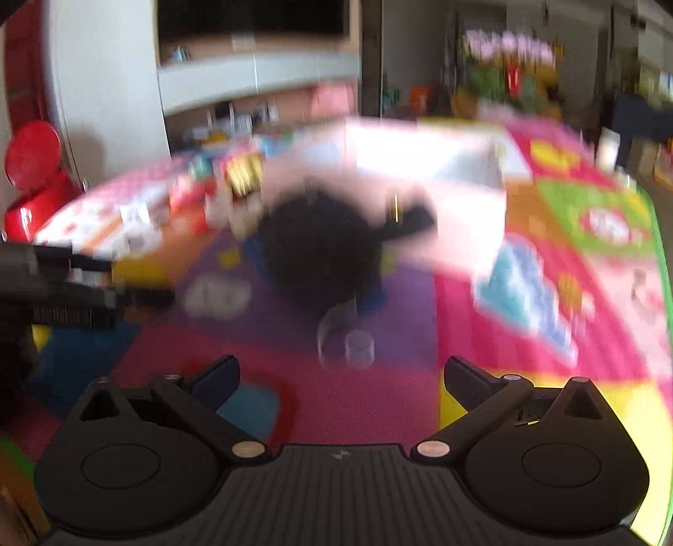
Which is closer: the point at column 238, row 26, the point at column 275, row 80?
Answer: point at column 238, row 26
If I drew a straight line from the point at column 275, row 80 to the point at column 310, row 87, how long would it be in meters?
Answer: 0.67
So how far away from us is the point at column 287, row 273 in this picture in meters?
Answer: 0.18
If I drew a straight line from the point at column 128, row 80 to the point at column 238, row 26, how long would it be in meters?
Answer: 0.75
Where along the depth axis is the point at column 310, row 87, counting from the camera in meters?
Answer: 2.02
